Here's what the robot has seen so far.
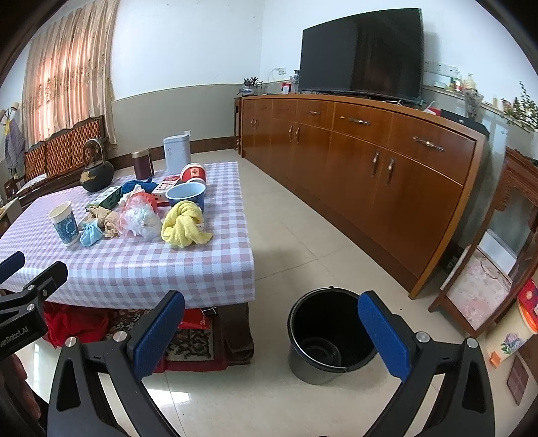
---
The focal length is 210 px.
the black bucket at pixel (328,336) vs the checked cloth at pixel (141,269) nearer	the checked cloth
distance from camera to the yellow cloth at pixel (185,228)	297 mm
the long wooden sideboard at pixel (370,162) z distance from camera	842 mm
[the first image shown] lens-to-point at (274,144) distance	1618 mm
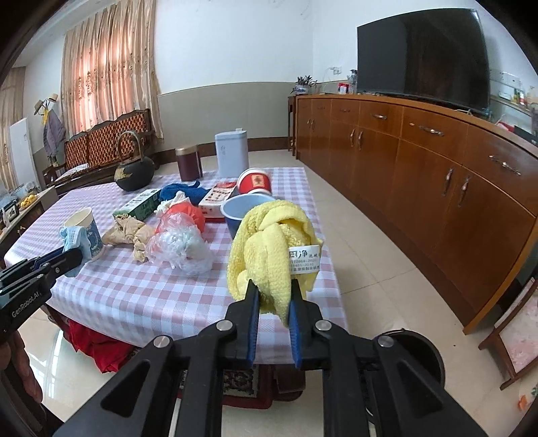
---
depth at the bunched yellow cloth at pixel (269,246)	112 mm
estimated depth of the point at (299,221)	124 mm
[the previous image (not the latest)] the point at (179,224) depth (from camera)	299 mm
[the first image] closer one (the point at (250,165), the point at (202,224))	the point at (202,224)
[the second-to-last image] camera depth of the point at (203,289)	302 mm
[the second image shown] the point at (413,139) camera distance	708 mm
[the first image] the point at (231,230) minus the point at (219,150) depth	-2351 mm
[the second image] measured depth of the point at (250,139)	2547 mm
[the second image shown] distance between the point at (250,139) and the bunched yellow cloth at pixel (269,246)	2745 mm
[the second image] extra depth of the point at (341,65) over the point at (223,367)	1484 mm
